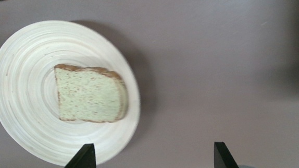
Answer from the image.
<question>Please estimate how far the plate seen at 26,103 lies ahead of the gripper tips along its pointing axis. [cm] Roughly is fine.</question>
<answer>26 centimeters</answer>
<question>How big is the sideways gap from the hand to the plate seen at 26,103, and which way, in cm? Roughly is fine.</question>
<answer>28 centimeters to the left</answer>
